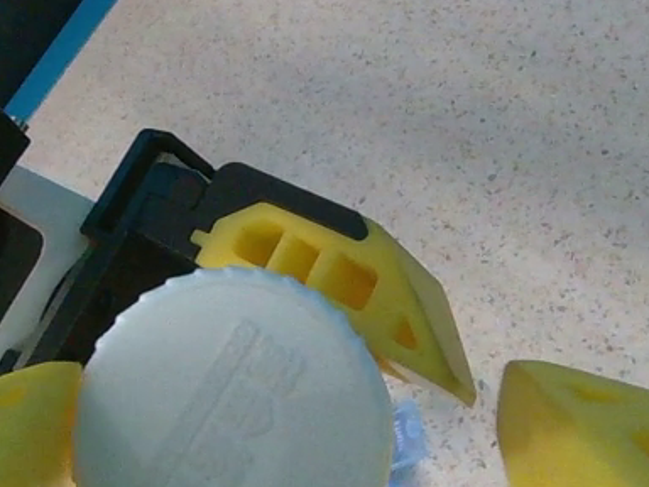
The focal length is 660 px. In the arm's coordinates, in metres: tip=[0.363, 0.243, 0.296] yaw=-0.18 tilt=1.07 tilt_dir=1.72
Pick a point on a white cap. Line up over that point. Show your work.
White cap: at (234, 428)
Spot straight below the gripper: (292, 394)
Offset right in the picture ≈ 0.000 m
Offset up in the picture ≈ -0.006 m
Picture right, in the arm's axes = (cos(yaw), sin(yaw)) = (cos(-0.18), sin(-0.18)) = (0.984, -0.179)
Picture up, in the arm's axes = (-sin(yaw), cos(yaw)) = (0.179, 0.984)
Move = offset right × picture right + offset up × picture up = 0.000 × (0.984, -0.179) + (-0.006) × (0.179, 0.984) = (-0.001, -0.006) m
Target = tip + move = (0.363, 0.243) + (-0.001, -0.006) = (0.362, 0.237) m
Distance to move = √((-0.001)² + (-0.006)²) = 0.006 m
Lined up before moving (within 0.02 m)? 0.006 < 0.02, so yes
